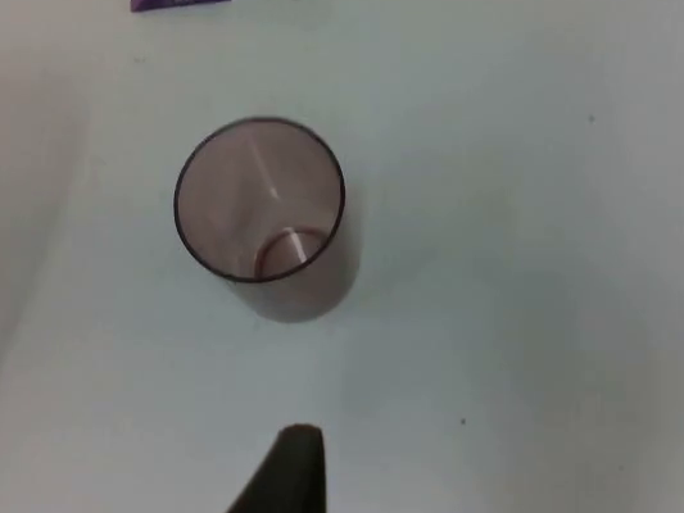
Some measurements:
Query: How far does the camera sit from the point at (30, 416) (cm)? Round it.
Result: 40 cm
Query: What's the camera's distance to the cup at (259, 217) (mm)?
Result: 391 mm
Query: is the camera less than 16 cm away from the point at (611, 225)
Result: no
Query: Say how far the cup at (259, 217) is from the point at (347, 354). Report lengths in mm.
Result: 81 mm
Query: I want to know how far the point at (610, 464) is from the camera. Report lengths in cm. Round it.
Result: 36 cm
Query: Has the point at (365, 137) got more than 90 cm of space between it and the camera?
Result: no
